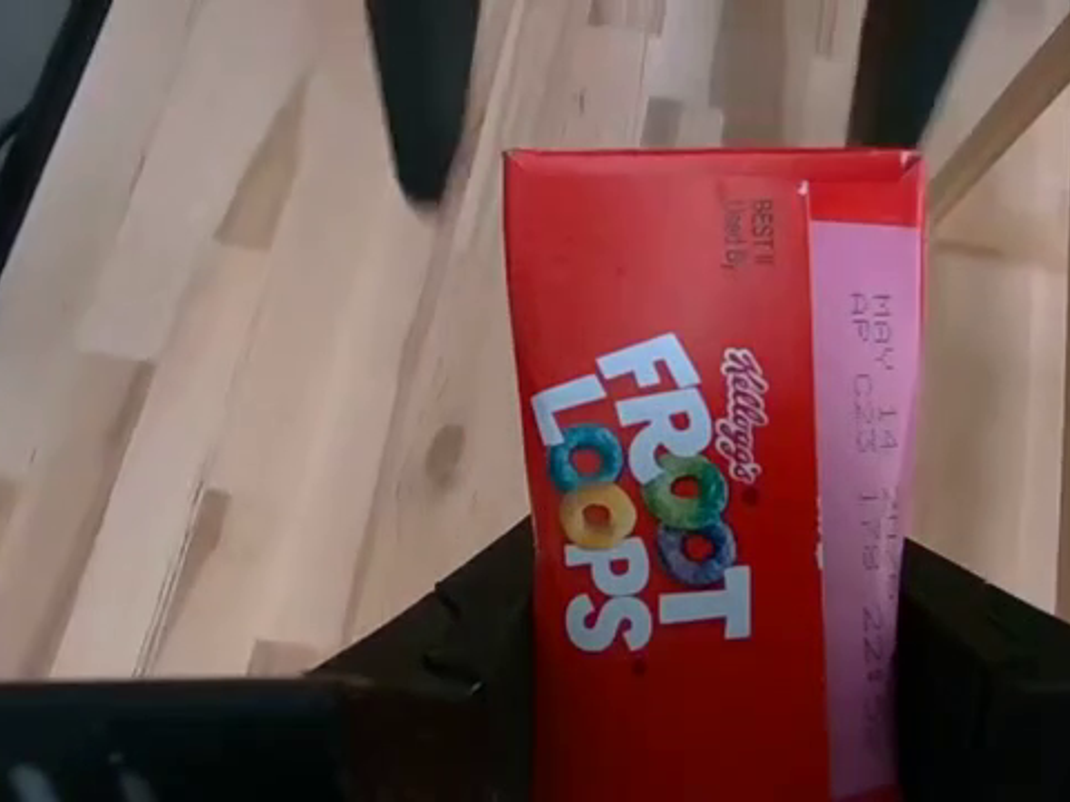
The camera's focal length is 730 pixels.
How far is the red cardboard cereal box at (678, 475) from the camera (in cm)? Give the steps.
Physical size ~ 3.8 cm
Edges: (529, 475), (906, 475)
Apparent size = 906 - 529 = 377 px
Distance = focal length * physical size / apparent size = 730 * 3.8 / 377 = 7.4 cm
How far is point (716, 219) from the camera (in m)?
0.072
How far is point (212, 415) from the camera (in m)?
0.362
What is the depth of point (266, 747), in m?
0.035
